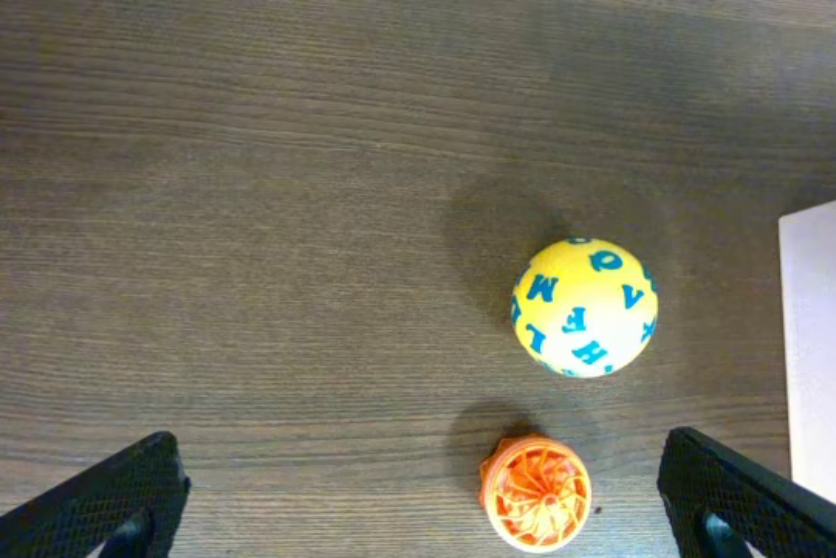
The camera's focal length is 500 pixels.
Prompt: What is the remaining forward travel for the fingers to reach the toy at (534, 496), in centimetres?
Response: Approx. 9.6 cm.

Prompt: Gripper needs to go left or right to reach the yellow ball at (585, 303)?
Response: I'm going with right.

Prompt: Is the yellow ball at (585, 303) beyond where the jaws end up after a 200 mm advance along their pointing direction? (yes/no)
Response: No

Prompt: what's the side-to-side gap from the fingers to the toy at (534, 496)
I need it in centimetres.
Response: From here, 5.1 cm to the right.

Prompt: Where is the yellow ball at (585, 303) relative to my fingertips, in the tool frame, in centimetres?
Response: Move the gripper 6.7 cm to the right, 2.9 cm down and 11.5 cm forward.

